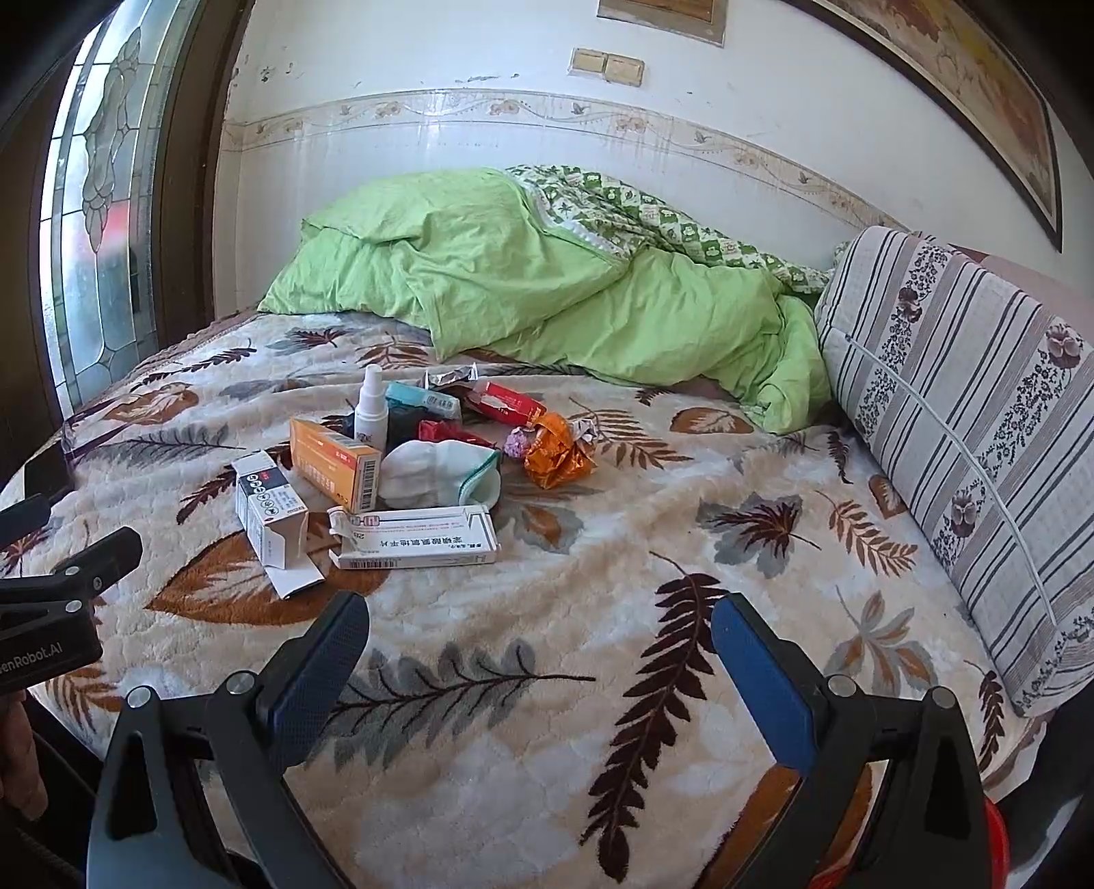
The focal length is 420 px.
1. From the viewpoint of the camera, is the orange wrapper to the right or left of the white spray bottle?
right
2. Is the orange wrapper too wide to grasp if the fingers open to 7.8 cm?
nope
